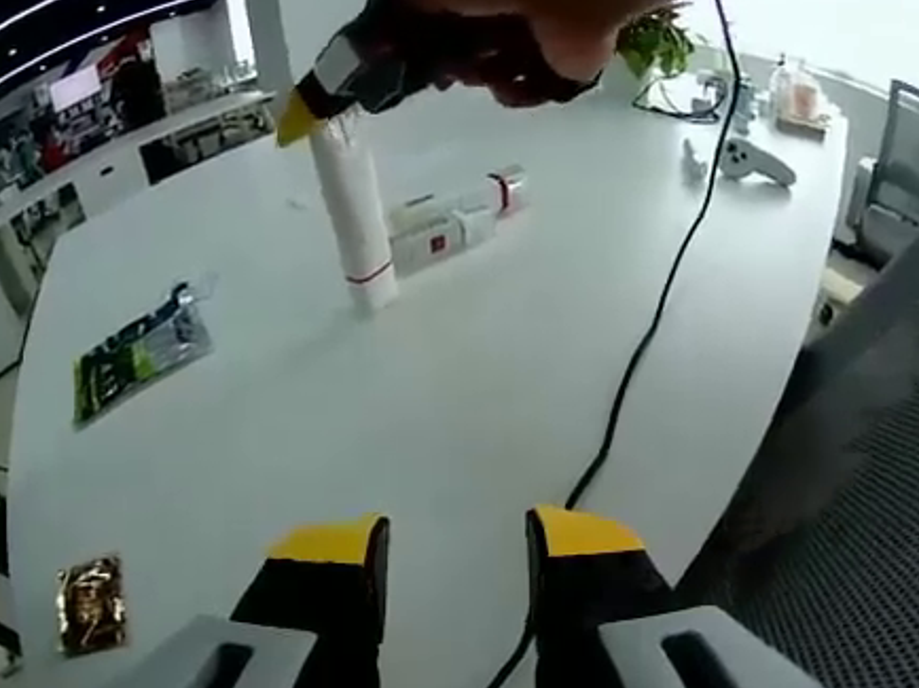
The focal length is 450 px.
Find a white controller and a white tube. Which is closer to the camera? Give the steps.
White controller: pixel (742, 157), depth ~ 52.4 cm
White tube: pixel (341, 157), depth ~ 29.2 cm
Comparison: 29.2 < 52.4
Closer: white tube
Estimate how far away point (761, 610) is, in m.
0.137
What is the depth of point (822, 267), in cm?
35.2
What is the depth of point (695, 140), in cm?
70.0
